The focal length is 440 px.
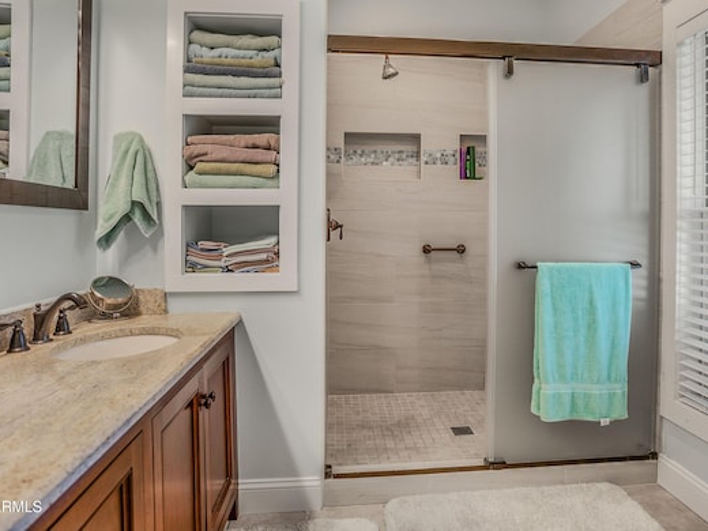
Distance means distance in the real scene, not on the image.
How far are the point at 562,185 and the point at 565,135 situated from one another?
23cm

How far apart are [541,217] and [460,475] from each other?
1232 mm

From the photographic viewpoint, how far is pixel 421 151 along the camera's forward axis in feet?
9.77

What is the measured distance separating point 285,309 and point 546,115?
1.46 meters

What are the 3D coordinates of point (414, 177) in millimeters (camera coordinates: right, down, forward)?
(427, -611, 3012)

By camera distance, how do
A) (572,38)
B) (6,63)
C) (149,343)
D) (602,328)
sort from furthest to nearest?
(572,38)
(602,328)
(149,343)
(6,63)

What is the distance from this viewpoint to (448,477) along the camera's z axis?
6.35ft

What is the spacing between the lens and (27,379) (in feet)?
3.39

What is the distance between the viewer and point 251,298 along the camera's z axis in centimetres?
182

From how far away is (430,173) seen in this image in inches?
118

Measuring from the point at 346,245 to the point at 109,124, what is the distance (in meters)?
1.59

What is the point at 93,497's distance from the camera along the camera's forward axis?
0.77 metres

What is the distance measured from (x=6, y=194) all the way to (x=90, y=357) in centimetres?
54

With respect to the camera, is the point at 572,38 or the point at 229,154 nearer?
the point at 229,154

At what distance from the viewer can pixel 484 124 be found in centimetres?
300

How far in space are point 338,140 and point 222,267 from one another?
147 centimetres

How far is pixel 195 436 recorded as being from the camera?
1308 millimetres

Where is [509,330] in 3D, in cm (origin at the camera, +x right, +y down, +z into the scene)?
(73, 30, 199)

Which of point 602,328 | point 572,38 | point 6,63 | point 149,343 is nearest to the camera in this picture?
point 6,63

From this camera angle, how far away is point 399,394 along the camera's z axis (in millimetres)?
3086

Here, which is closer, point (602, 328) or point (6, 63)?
point (6, 63)

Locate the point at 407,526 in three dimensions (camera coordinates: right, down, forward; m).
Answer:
(0.22, 1.03, 1.72)

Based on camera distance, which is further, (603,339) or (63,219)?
(603,339)
